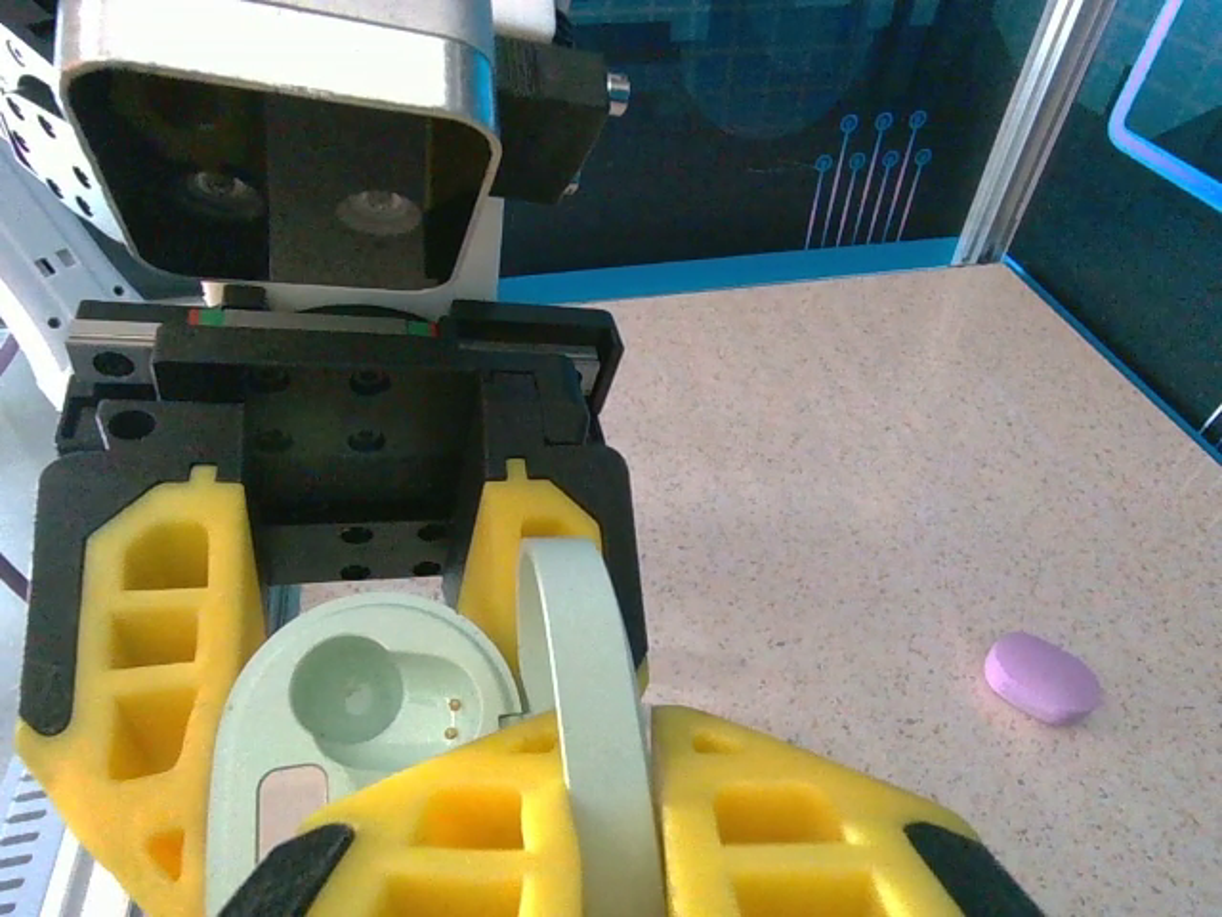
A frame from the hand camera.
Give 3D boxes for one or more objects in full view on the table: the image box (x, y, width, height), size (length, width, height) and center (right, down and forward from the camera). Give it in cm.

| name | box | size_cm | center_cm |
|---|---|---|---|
| purple oval object | [985, 632, 117, 94] | [5.8, 4.1, 2.7] | [25.0, 13.4, 43.4] |

